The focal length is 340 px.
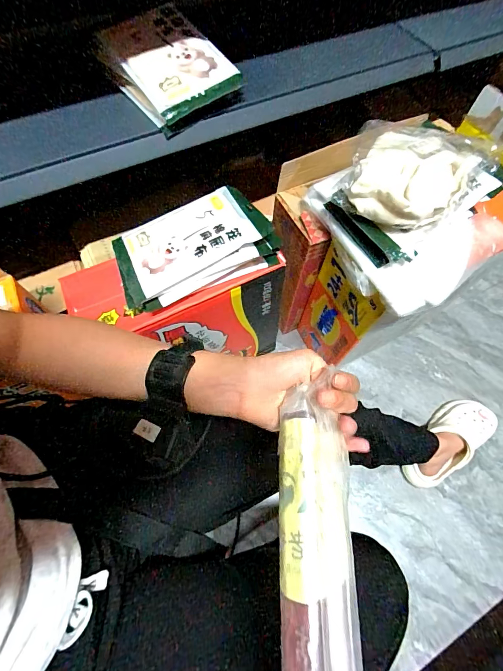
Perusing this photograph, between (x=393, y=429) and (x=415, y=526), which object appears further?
(x=415, y=526)

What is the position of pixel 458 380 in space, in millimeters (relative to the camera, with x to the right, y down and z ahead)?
(548, 115, 878)

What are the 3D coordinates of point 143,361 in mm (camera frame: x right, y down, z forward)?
(-94, 21, 304)

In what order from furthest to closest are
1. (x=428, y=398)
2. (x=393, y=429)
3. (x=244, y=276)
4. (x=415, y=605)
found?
(x=428, y=398)
(x=415, y=605)
(x=393, y=429)
(x=244, y=276)

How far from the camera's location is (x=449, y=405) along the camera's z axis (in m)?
0.826

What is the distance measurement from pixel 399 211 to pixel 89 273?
0.467m

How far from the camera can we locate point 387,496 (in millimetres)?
785

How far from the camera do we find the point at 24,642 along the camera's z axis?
0.904ft

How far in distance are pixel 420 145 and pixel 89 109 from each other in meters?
0.492

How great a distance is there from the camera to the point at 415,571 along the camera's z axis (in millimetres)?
736

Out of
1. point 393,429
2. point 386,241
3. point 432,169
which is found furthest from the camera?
point 393,429

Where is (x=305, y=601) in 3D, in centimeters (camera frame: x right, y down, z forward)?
(3.3, 16.0, 21.6)

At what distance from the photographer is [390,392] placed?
0.876m

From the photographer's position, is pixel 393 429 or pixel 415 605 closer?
pixel 393 429

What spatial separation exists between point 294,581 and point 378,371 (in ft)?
2.437

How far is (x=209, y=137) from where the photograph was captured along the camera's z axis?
50.8 centimetres

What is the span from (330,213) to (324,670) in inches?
19.77

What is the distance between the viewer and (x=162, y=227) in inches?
20.31

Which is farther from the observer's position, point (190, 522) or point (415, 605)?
point (415, 605)

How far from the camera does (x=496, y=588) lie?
0.722 m

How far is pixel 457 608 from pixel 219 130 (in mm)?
1008

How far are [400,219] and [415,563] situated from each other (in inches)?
28.56

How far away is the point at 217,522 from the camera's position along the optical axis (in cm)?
46.6
